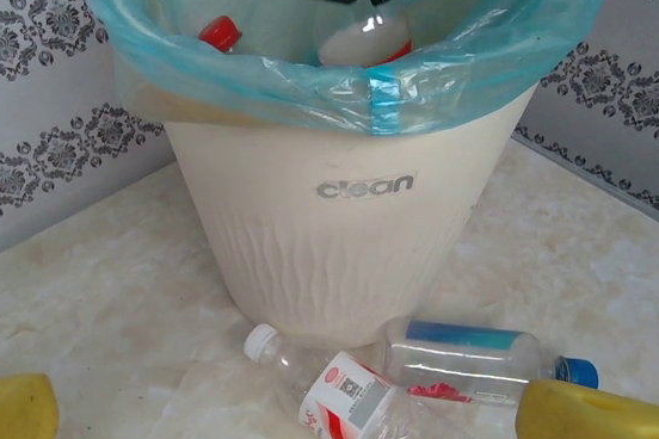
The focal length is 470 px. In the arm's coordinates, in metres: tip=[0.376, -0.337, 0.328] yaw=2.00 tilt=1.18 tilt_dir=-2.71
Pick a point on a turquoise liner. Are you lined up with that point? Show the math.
Turquoise liner: pixel (385, 96)
Where the gripper would land if it went straight down: below the image
Offset right in the image ≈ 0.039 m
Offset up in the image ≈ 0.124 m
Image right, in the arm's axes = (cos(yaw), sin(yaw)) = (cos(2.00), sin(2.00)) = (-0.416, 0.909)
Image up, in the arm's axes = (-sin(yaw), cos(yaw)) = (-0.909, -0.416)
Move = offset right × image right + offset up × image up = 0.039 × (-0.416, 0.909) + 0.124 × (-0.909, -0.416) = (-0.129, -0.016) m
Goal = tip + move = (0.376, -0.337) + (-0.129, -0.016) = (0.247, -0.353) m
Length of the move = √((-0.129)² + (-0.016)²) = 0.130 m
Lined up (within 0.02 m)? 0.130 ≥ 0.02, so no
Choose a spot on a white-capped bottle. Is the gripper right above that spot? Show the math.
White-capped bottle: pixel (368, 412)
Where the gripper would land if it went straight down: below the image
Offset right in the image ≈ 0.055 m
Offset up in the image ≈ 0.086 m
Image right, in the arm's axes = (cos(yaw), sin(yaw)) = (cos(2.00), sin(2.00)) = (-0.416, 0.909)
Image up, in the arm's axes = (-sin(yaw), cos(yaw)) = (-0.909, -0.416)
Move = offset right × image right + offset up × image up = 0.055 × (-0.416, 0.909) + 0.086 × (-0.909, -0.416) = (-0.101, 0.014) m
Goal = tip + move = (0.376, -0.337) + (-0.101, 0.014) = (0.275, -0.323) m
Length of the move = √((-0.101)² + 0.014²) = 0.102 m
Lined up (within 0.02 m)? 0.102 ≥ 0.02, so no
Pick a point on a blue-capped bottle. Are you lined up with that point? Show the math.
Blue-capped bottle: pixel (481, 357)
Where the gripper would land if it went straight down: below the image
Offset right in the image ≈ 0.149 m
Offset up in the image ≈ 0.130 m
Image right, in the arm's axes = (cos(yaw), sin(yaw)) = (cos(2.00), sin(2.00)) = (-0.416, 0.909)
Image up, in the arm's axes = (-sin(yaw), cos(yaw)) = (-0.909, -0.416)
Move = offset right × image right + offset up × image up = 0.149 × (-0.416, 0.909) + 0.130 × (-0.909, -0.416) = (-0.180, 0.081) m
Goal = tip + move = (0.376, -0.337) + (-0.180, 0.081) = (0.196, -0.256) m
Length of the move = √((-0.180)² + 0.081²) = 0.197 m
Lined up (within 0.02 m)? 0.197 ≥ 0.02, so no
